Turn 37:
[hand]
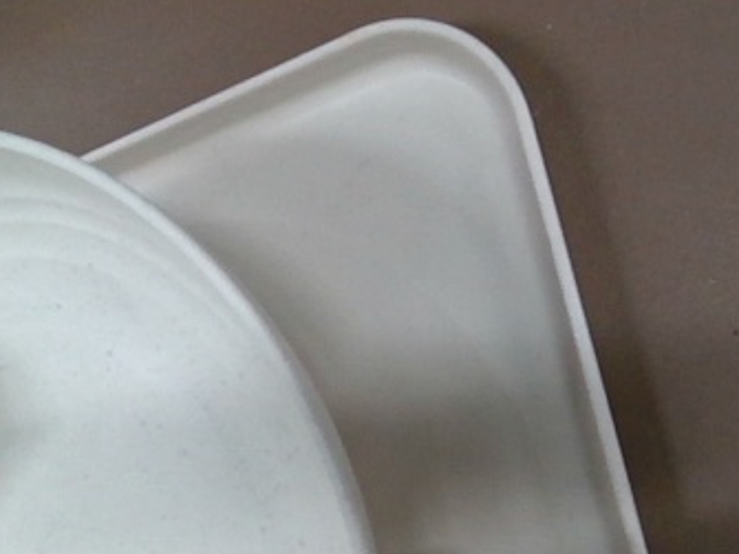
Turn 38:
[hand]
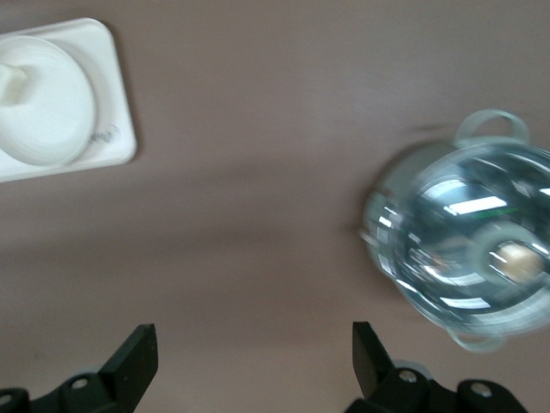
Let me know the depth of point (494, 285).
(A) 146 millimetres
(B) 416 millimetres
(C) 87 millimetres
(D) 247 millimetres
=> (B)
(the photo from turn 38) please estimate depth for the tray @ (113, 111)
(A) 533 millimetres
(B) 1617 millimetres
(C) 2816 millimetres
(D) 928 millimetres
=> (A)
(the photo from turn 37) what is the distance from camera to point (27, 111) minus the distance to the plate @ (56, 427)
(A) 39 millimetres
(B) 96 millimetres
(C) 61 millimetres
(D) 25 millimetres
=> (C)
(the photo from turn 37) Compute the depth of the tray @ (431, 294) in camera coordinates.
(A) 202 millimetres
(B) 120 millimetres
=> (A)
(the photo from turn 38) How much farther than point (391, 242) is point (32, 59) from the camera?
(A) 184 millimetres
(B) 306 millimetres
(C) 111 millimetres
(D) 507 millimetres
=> (C)
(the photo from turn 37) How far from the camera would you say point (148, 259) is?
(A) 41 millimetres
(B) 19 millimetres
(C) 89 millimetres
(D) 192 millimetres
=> (D)
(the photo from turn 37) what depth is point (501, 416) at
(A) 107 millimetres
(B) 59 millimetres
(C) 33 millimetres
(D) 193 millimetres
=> (D)
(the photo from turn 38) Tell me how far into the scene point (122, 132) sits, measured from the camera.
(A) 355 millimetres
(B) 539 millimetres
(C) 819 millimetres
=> (B)
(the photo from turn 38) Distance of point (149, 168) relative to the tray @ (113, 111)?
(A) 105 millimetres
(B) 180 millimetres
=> (A)
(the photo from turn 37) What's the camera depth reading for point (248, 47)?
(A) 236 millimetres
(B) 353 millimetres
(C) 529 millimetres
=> (A)
